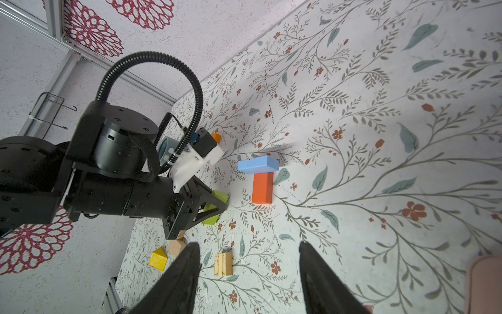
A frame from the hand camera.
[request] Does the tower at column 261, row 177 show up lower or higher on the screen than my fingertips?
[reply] In the picture, the tower at column 261, row 177 appears higher than the fingertips.
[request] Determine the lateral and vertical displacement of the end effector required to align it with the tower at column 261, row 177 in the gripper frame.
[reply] Move the gripper 22 mm right and 69 mm down.
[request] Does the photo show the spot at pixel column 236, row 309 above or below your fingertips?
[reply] In the photo, the spot at pixel column 236, row 309 is below the fingertips.
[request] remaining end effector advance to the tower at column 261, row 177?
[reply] It's 169 mm.
